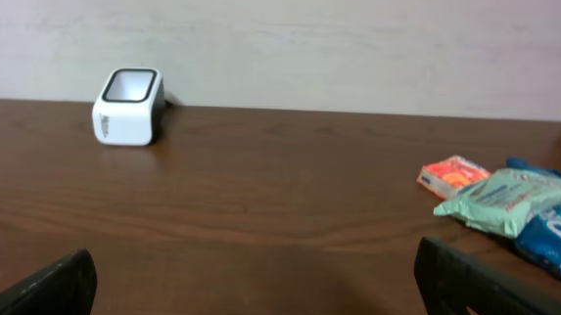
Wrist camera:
Distance, please: fingertips to the blue packet seen at (540, 237). Tell me briefly.
Roughly 0.351 m.

